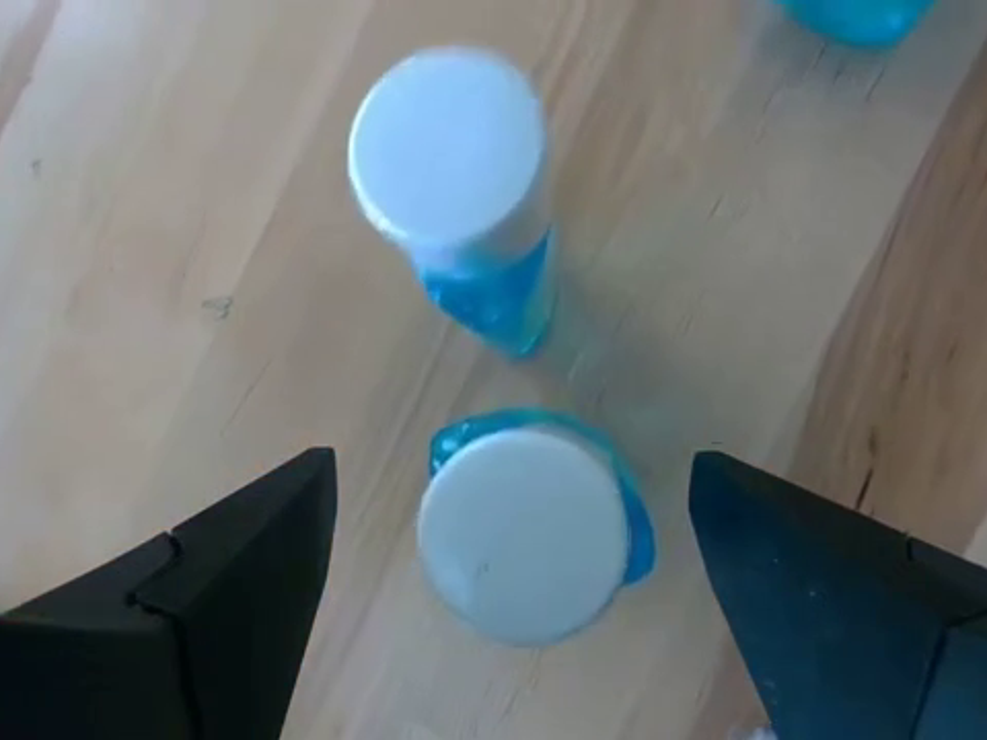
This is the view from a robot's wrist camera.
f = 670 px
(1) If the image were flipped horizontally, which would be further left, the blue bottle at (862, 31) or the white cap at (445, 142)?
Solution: the blue bottle
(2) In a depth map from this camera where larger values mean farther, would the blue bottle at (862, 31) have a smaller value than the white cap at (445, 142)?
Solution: no
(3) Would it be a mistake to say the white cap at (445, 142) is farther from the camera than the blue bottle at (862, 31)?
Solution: yes
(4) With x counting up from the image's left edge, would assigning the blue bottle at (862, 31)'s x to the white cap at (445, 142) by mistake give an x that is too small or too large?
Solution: too large
